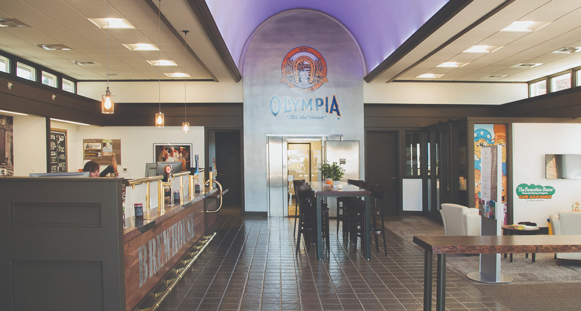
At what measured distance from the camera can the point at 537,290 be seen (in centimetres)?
397

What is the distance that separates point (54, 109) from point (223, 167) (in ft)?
15.5

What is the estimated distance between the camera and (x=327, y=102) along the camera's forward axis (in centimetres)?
903

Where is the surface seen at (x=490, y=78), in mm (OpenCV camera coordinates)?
(5068, -1964, 8828)

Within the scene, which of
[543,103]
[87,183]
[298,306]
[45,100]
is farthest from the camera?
[543,103]

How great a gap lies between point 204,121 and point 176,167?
358cm

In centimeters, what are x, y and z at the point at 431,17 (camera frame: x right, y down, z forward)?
(214, -210, 528)

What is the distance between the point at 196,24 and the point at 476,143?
19.0 ft

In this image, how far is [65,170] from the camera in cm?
823

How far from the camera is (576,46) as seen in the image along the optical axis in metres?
6.30

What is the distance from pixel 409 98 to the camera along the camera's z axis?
30.3 feet

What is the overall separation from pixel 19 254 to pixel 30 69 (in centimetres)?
614

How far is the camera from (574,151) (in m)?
7.12

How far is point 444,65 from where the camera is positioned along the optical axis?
24.9ft

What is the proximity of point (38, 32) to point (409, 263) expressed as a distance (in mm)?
6654

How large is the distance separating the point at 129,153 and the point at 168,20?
5.06 metres

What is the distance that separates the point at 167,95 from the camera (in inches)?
357

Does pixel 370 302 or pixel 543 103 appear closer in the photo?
pixel 370 302

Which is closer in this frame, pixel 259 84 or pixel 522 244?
pixel 522 244

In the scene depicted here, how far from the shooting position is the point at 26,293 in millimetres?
2844

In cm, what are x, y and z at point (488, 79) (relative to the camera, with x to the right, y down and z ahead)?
(509, -197, 898)

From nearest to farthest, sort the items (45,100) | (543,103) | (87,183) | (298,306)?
(87,183) < (298,306) < (45,100) < (543,103)

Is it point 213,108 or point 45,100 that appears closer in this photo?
point 45,100
